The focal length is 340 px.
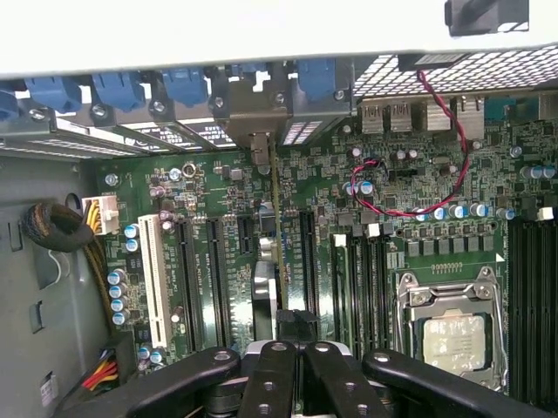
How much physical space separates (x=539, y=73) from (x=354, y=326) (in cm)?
17.8

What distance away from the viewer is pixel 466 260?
236mm

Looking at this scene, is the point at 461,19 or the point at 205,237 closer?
the point at 461,19

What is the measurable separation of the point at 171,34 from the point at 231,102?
41 millimetres

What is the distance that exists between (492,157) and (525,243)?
6.4 centimetres

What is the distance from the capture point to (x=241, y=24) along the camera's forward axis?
0.07 meters

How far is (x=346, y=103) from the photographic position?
0.384 ft

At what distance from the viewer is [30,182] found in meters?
0.17

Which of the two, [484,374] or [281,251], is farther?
[484,374]

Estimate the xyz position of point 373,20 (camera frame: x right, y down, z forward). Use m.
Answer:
(0.021, -0.043, 0.075)

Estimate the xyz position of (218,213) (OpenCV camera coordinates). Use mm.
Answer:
(-40, 1, 228)

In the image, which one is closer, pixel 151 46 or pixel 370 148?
pixel 151 46

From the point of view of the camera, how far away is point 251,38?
75mm

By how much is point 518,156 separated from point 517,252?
0.07 metres

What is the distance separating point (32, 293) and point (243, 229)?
0.12 meters

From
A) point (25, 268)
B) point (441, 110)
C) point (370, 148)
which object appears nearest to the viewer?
point (25, 268)

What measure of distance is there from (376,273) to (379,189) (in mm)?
58

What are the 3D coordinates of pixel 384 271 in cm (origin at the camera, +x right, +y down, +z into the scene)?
(7.2, 4.0, 23.3)

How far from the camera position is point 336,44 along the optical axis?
0.247 ft

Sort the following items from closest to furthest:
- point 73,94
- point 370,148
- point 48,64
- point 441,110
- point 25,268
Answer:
point 48,64
point 73,94
point 25,268
point 441,110
point 370,148

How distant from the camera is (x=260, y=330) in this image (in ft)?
0.52

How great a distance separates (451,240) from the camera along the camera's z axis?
9.17 inches

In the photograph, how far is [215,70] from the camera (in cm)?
11.0
